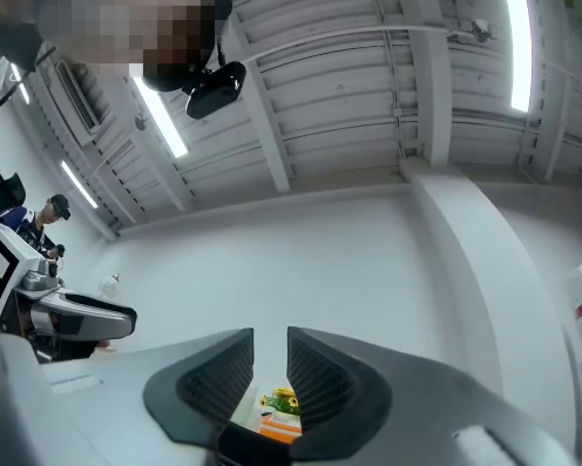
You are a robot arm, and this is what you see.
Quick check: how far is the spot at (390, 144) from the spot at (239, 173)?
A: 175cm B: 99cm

A: 175cm

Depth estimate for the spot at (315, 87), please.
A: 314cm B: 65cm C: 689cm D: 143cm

D: 143cm

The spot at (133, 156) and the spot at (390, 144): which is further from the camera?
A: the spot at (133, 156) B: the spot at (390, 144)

A: the spot at (133, 156)

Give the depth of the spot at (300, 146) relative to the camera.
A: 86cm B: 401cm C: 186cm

C: 186cm

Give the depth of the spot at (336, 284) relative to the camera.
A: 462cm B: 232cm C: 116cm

C: 116cm

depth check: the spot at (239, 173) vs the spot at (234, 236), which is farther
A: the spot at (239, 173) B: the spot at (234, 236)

A: the spot at (239, 173)

